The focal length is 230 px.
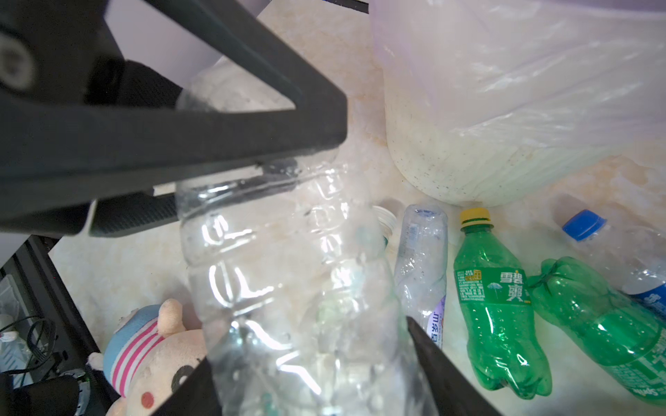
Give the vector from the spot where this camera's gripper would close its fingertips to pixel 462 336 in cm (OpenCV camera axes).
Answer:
(15.6, 9.4, 16.6)

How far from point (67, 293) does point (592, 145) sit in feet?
2.165

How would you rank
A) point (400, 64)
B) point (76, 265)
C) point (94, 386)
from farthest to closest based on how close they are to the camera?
point (76, 265), point (94, 386), point (400, 64)

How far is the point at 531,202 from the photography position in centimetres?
28.9

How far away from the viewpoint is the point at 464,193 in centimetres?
26.4

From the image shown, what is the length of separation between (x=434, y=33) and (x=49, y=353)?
583 millimetres

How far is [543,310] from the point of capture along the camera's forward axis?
0.224m

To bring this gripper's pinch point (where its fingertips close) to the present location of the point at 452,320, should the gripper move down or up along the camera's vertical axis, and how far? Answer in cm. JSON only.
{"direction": "down", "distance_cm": 8.1}

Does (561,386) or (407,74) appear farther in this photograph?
(561,386)

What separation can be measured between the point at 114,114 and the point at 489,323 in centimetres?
28.6

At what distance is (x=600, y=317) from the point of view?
202 mm

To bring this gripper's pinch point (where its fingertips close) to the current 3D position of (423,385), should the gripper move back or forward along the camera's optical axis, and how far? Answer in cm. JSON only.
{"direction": "back", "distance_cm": 2.9}

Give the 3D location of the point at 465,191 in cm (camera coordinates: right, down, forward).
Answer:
(15.7, -0.6, 25.8)

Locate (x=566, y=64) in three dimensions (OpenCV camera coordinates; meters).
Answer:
(0.096, -0.049, 0.092)

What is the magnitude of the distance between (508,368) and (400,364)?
0.216m

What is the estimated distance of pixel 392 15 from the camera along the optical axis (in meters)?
0.114

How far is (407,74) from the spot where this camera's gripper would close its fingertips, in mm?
130

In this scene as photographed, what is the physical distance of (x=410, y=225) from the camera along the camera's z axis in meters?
0.281

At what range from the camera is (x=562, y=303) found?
21.4cm

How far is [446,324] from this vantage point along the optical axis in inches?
10.51

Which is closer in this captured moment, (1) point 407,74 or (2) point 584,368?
(1) point 407,74

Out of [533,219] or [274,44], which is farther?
[533,219]

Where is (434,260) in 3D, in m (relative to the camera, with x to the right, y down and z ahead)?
(0.122, 0.064, 0.254)

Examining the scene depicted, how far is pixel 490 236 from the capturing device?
0.252m

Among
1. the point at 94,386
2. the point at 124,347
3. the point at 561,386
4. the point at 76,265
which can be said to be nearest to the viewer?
the point at 561,386

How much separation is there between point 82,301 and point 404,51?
0.558 metres

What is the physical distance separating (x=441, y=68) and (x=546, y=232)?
28.0cm
